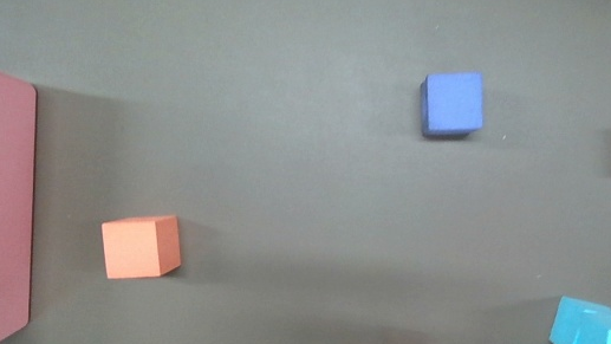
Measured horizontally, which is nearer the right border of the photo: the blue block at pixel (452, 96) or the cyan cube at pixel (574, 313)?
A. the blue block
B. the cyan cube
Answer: B.
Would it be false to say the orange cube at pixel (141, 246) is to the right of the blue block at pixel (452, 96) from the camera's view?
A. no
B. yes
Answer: B.
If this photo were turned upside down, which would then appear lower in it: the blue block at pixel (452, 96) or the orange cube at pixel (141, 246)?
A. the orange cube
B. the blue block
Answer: B.
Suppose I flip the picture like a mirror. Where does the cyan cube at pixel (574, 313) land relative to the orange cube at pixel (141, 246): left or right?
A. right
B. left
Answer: B.
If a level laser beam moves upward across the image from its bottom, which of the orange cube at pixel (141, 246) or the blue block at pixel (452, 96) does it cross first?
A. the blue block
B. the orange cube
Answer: B.
